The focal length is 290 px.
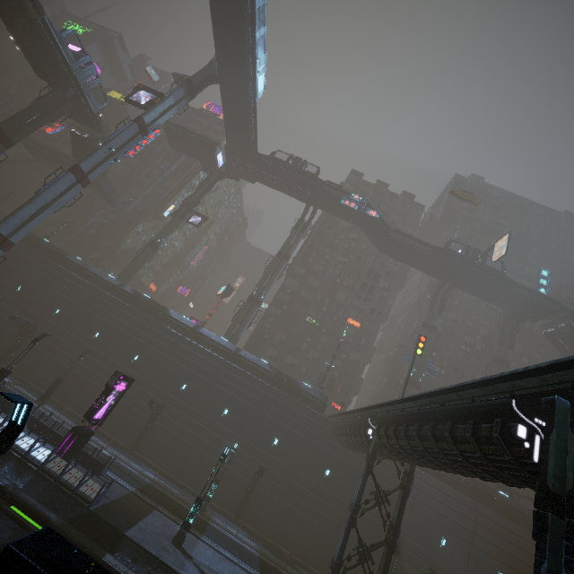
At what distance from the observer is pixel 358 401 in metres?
65.8

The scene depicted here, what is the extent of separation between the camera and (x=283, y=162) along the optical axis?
151 ft

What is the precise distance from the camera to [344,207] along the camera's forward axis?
4578cm

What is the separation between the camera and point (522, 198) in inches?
2594

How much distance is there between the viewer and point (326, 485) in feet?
94.8

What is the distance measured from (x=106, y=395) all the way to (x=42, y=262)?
2904cm

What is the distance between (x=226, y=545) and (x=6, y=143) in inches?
1705

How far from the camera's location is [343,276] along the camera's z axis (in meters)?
51.3

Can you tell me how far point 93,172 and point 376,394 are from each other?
51.4 m

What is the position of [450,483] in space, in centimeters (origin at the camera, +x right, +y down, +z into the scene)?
(1727, 2077, 3028)

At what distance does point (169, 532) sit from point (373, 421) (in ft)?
51.0

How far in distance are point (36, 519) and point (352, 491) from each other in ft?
84.6

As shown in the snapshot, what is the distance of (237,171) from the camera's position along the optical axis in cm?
5019

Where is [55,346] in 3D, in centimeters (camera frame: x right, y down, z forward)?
(-2643, 680, 3272)

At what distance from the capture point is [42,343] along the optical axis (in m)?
32.7

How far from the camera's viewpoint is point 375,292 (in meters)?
51.5

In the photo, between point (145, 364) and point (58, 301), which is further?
point (58, 301)

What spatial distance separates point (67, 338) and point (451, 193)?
176 ft

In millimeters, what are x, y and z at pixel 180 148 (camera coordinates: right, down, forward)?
(-19708, -25695, 53219)

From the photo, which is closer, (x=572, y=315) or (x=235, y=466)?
(x=235, y=466)

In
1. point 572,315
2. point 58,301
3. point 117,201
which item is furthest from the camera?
point 117,201

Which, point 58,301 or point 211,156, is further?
point 211,156

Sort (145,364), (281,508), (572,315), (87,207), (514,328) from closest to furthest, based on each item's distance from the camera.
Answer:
(281,508)
(145,364)
(572,315)
(514,328)
(87,207)
